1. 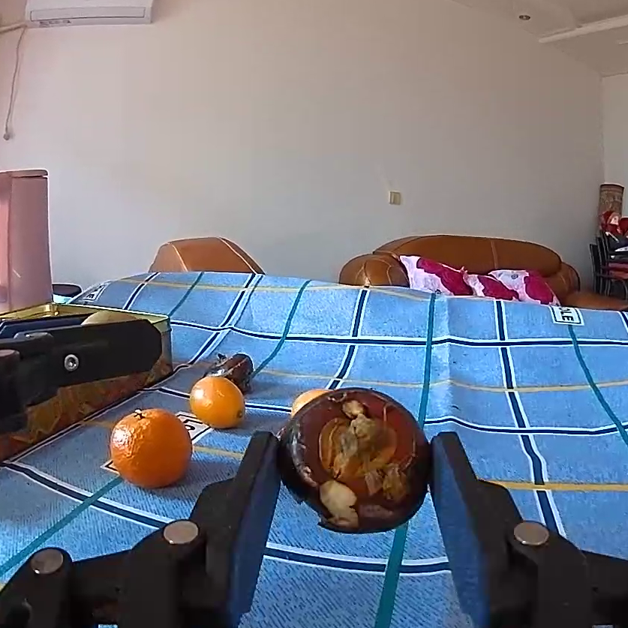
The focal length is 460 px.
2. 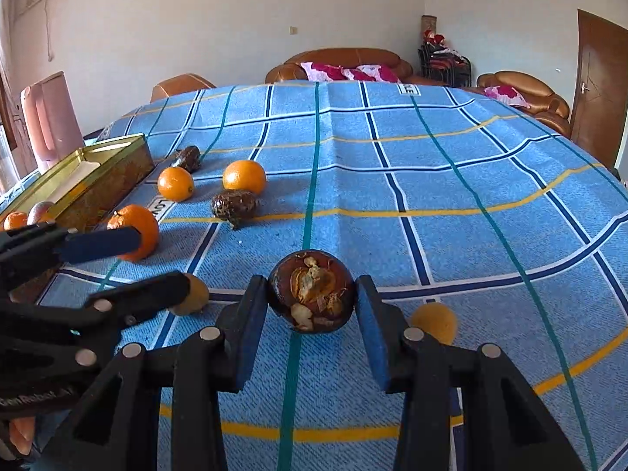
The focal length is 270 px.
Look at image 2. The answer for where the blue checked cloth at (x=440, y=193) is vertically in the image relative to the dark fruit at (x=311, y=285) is up.
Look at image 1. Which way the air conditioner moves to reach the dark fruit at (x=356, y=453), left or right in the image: right.
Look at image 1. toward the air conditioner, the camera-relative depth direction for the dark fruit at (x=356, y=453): farther
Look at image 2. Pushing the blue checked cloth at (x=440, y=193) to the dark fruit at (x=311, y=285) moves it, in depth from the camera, closer
